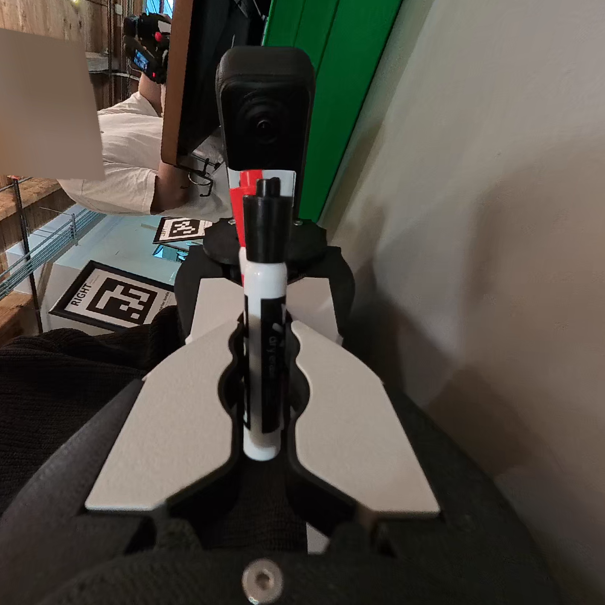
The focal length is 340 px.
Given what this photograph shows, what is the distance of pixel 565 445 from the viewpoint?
0.276 ft

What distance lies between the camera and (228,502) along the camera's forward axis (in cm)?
7.0

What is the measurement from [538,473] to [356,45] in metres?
0.359

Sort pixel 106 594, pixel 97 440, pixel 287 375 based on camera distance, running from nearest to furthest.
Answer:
pixel 106 594 < pixel 97 440 < pixel 287 375

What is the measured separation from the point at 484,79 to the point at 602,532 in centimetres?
17.1

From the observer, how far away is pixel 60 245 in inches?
156.06

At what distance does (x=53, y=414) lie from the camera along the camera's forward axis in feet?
0.929

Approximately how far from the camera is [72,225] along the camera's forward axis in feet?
13.648

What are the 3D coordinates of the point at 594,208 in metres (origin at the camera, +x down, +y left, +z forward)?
(-0.022, -0.072, 0.100)

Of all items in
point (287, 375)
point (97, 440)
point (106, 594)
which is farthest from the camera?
point (287, 375)

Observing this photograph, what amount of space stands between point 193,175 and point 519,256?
79.1cm

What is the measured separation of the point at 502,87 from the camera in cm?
15.5

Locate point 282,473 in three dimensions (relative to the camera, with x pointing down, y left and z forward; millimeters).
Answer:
(137, 18, 255)

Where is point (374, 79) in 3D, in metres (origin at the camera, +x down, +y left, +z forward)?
(-0.195, -0.060, 0.348)

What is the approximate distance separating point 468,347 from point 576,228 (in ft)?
0.144

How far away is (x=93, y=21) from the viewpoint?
4757 millimetres

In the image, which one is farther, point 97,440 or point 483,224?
point 483,224

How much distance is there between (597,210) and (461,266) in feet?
0.155

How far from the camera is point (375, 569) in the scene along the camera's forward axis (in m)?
0.049

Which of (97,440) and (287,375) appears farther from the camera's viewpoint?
(287,375)

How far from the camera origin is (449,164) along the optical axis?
0.176 m

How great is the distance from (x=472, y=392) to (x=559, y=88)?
0.321ft

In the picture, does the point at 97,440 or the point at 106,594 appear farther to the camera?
the point at 97,440
